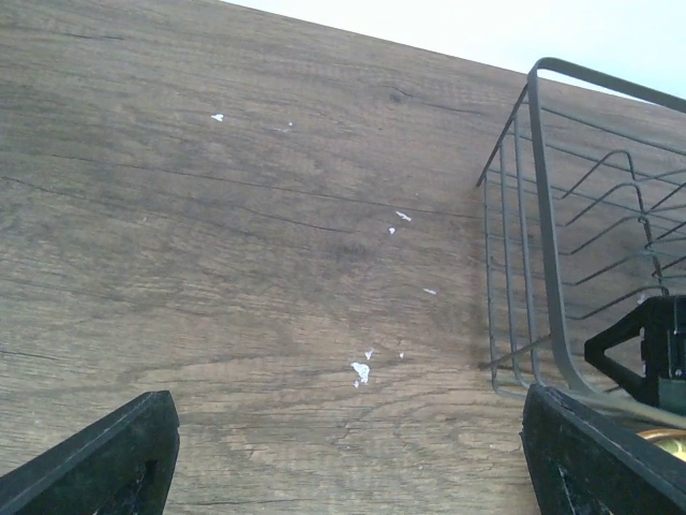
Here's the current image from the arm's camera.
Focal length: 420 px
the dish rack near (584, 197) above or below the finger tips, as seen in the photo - Above.
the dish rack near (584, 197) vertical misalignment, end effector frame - Down 2 in.
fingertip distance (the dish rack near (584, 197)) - 17 in.
